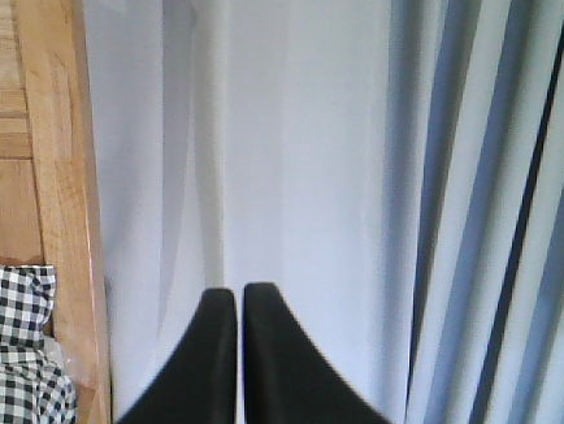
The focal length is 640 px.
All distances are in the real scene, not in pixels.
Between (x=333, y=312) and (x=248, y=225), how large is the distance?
0.612 feet

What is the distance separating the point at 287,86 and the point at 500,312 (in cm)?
56.1

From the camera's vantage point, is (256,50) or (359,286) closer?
(256,50)

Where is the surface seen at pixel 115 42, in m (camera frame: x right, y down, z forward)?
(-0.218, -0.222, 0.820)

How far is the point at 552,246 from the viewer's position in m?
1.109

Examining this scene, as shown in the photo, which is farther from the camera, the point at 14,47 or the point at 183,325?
the point at 183,325

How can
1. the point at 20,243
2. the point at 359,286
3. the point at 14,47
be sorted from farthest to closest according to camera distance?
1. the point at 359,286
2. the point at 20,243
3. the point at 14,47

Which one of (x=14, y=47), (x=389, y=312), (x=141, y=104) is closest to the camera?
(x=14, y=47)

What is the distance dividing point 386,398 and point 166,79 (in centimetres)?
67.0

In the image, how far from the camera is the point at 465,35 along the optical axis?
0.919 metres

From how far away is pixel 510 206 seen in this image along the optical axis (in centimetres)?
102.2

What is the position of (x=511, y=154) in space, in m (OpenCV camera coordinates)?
(0.341, -0.088, 0.992)

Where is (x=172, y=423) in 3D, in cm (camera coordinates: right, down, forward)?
(-1.3, 2.4, 7.6)

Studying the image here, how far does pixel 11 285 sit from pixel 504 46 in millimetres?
752

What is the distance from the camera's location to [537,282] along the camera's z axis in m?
1.079

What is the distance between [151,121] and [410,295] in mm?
503

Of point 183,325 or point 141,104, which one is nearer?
point 141,104

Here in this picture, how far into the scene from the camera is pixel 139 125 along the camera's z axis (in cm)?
86.5

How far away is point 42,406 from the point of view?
720 millimetres

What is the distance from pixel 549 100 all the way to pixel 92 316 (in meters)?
0.708

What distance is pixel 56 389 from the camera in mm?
762

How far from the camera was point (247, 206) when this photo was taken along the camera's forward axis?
2.822ft

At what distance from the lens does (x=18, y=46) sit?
2.249 ft
